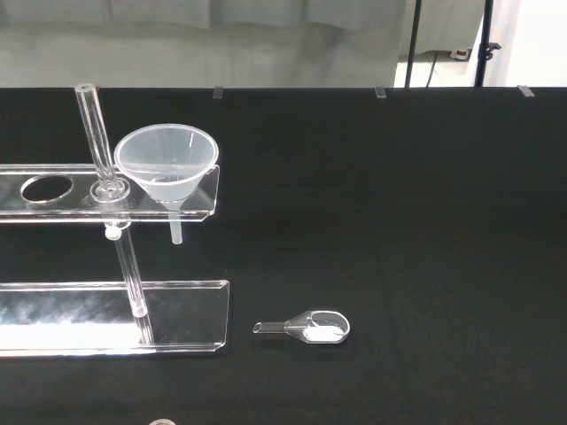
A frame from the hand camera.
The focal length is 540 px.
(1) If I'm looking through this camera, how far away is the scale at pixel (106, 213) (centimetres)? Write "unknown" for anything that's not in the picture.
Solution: unknown
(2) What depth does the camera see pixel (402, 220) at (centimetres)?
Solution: About 75.6 centimetres.
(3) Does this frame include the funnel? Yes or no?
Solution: Yes.
